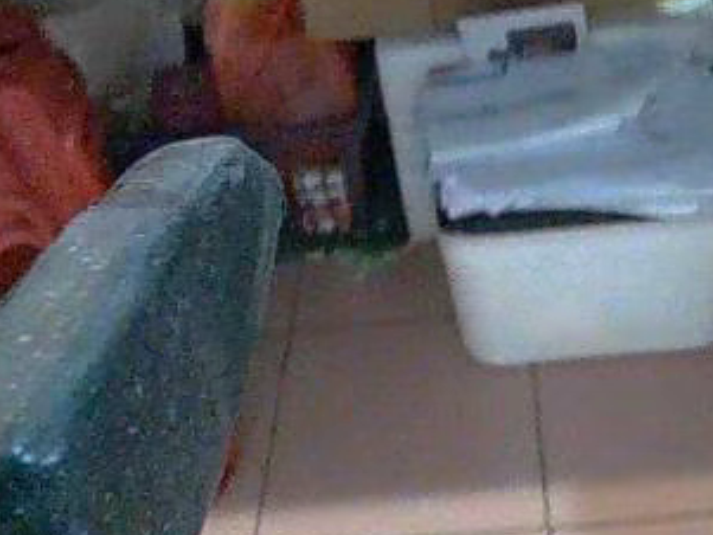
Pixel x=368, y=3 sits 1012 millimetres from the camera.
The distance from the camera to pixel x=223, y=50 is 1111 millimetres.
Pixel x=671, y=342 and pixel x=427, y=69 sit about 394 millimetres from each other.
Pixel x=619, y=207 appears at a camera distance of 865 millimetres.
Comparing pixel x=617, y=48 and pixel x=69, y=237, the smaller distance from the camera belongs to pixel x=69, y=237.
